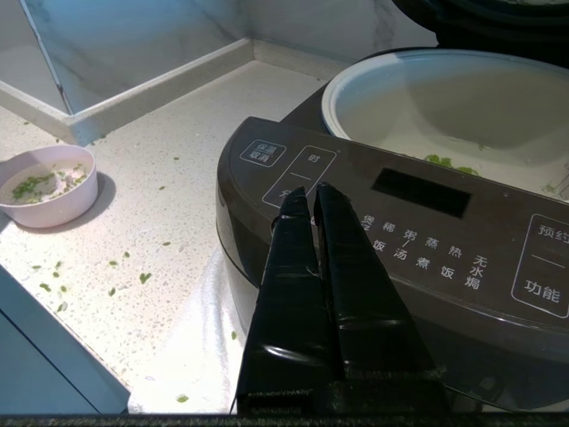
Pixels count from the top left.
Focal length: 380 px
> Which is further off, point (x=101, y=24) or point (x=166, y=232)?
Point (x=101, y=24)
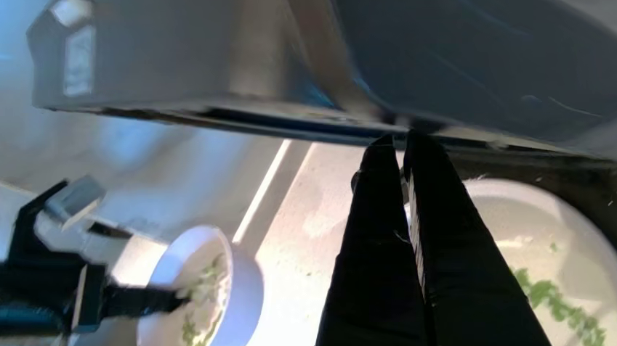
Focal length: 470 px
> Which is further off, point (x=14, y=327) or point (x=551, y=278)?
Point (x=14, y=327)
